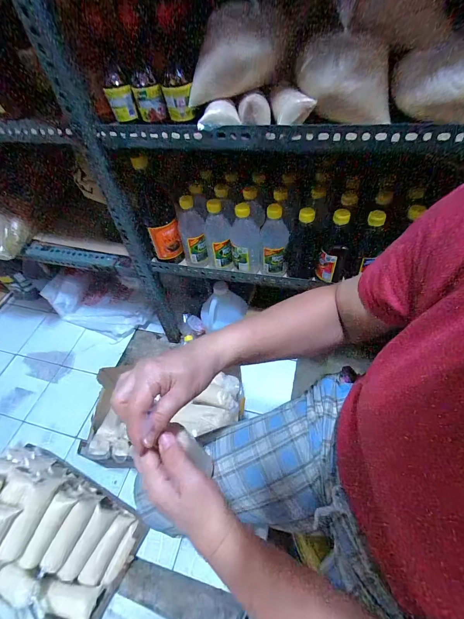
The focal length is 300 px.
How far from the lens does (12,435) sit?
895 mm

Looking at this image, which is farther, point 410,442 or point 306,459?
point 306,459

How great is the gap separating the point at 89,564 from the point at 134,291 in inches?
30.18

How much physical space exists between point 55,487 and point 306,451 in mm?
550

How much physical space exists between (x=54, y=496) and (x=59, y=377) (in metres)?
0.467

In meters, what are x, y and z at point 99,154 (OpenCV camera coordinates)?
(-0.241, -0.281, 0.542)

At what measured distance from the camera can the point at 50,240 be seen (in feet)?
2.760

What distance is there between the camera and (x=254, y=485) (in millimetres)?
417

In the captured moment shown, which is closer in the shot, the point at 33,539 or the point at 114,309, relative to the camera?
the point at 33,539

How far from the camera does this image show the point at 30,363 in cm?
105.0

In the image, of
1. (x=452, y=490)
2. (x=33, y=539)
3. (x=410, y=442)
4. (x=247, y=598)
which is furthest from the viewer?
(x=33, y=539)

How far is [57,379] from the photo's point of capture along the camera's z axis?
1.006 meters

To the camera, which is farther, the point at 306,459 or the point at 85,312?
the point at 85,312

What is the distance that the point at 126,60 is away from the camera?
1.361 ft

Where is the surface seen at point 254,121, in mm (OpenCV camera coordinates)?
(31, -265, 420)

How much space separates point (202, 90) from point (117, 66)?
12.3 centimetres

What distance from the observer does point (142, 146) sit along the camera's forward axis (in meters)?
0.512

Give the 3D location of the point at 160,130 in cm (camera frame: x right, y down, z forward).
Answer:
(-11.3, -28.3, 47.1)

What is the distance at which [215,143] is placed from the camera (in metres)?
0.476

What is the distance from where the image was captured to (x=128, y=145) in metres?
0.515

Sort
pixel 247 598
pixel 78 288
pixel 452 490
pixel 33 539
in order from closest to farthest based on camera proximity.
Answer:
pixel 247 598 < pixel 452 490 < pixel 33 539 < pixel 78 288

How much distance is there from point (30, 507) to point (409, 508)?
2.149 feet

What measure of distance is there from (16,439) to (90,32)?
1.006 metres
